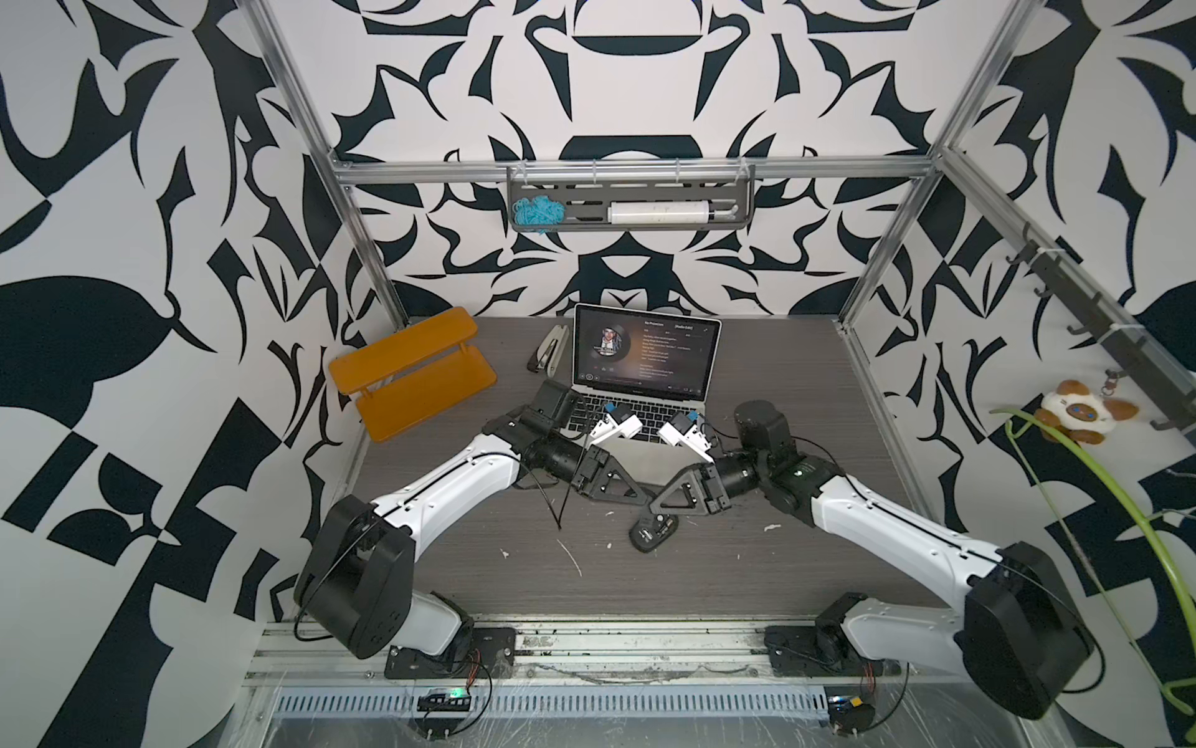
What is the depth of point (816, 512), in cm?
57.8
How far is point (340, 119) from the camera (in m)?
0.878
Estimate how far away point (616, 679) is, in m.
0.730
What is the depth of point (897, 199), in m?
1.008
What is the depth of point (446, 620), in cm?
63.2
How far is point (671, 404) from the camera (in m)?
1.042
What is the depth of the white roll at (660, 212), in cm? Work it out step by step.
Real span ≈ 20.4 cm
Endpoints: (607, 212), (713, 212)
Span in the image = 713 - 607 = 106 px
Focal length ≈ 470 px
Depth = focal length × real span / span in the image = 470 × 20.4 / 106 = 90.5 cm
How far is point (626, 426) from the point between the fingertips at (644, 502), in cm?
11.0
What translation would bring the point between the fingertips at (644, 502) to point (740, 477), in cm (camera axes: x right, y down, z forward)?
13.2, -3.8, -1.5
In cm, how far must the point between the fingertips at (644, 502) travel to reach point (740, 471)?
14.1
